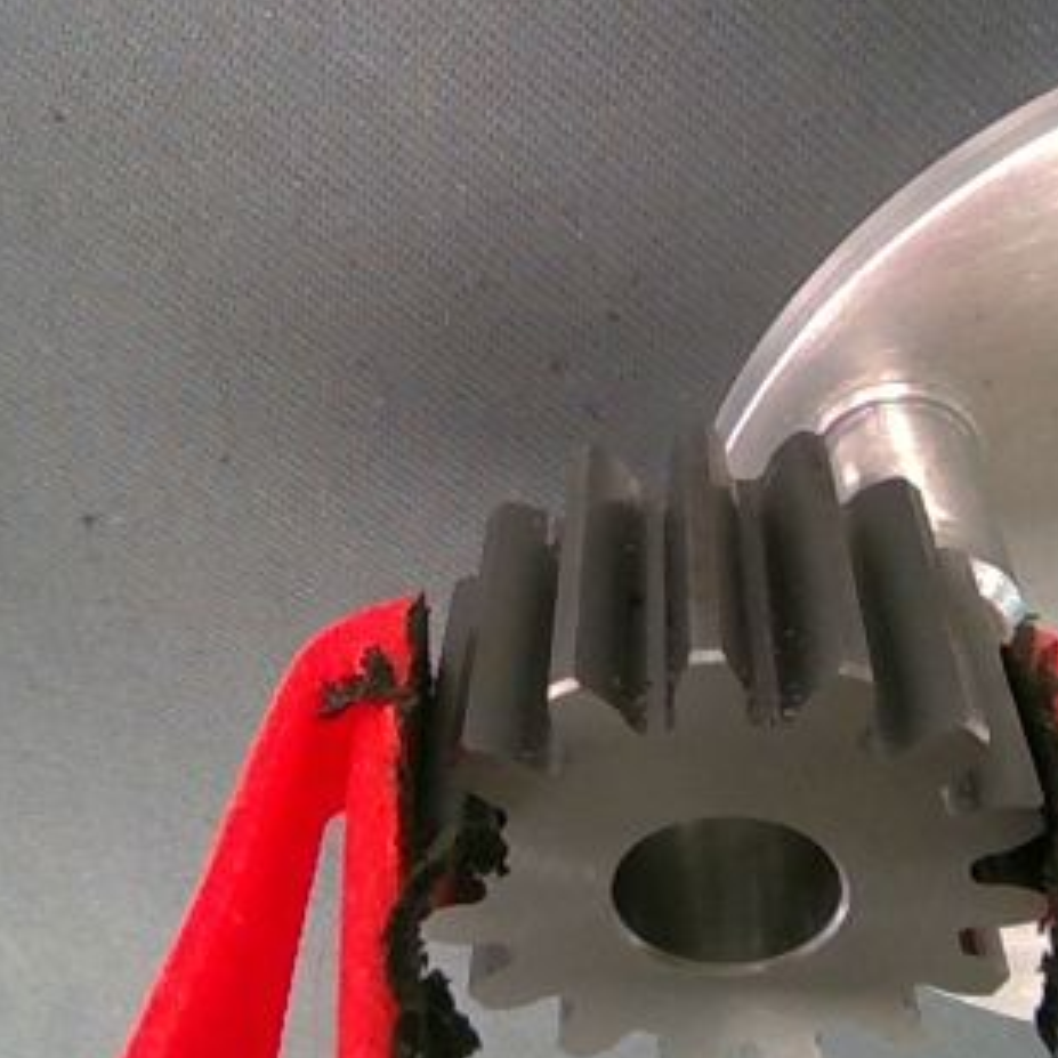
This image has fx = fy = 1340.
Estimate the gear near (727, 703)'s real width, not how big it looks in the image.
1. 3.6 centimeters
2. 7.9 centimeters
1
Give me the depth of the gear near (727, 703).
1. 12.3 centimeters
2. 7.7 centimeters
2
